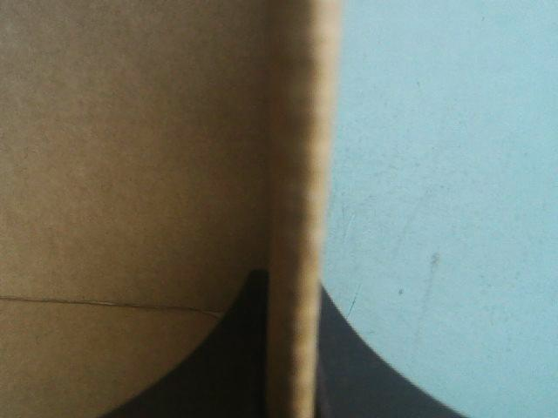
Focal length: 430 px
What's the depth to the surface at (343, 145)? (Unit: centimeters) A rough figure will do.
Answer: Roughly 35 cm.
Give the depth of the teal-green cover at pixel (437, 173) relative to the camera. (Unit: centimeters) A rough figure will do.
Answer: Roughly 35 cm.
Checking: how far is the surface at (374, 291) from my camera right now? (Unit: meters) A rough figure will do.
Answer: Roughly 0.33 m.
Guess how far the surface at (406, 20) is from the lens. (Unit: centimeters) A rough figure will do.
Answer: Roughly 38 cm.
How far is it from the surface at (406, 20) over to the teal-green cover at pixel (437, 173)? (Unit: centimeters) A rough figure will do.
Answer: Roughly 14 cm.
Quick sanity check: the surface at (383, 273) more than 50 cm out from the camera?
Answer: No.
